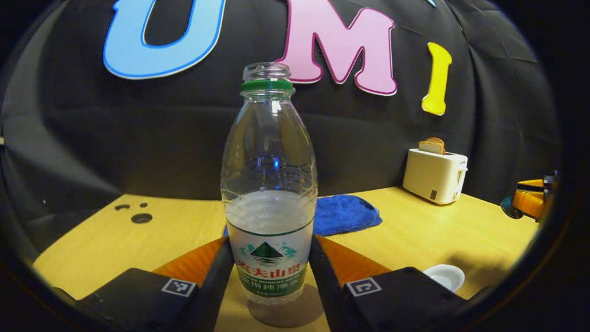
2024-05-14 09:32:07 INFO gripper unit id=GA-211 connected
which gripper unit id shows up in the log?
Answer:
the gripper unit id is GA-211.
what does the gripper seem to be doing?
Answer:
grasping a plastic bottle
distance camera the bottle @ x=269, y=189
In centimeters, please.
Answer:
approx. 9.7 cm
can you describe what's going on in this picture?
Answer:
a gripper is around a clear plastic bottle with a green and white label, over a light wooden table. behind it there's a folded blue cloth and a white toaster with bread sticking out. the backdrop is black fabric with big colorful letters on it.
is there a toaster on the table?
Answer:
yes, a white one
